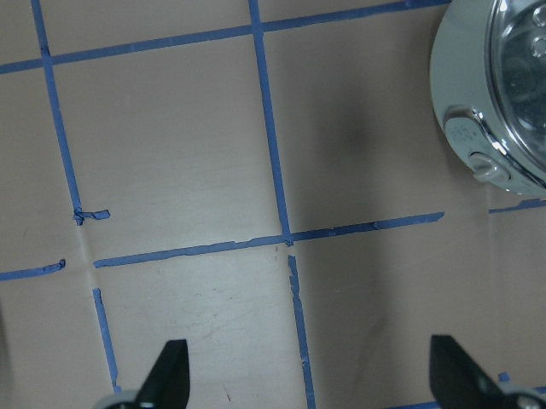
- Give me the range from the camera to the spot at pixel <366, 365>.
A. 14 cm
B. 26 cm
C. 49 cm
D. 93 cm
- C
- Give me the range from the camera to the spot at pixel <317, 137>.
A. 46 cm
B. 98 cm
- A
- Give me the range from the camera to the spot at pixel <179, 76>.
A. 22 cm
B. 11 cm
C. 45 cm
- C
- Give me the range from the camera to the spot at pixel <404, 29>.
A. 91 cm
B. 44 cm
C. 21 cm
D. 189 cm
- B
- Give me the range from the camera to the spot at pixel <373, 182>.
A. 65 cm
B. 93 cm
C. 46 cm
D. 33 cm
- C
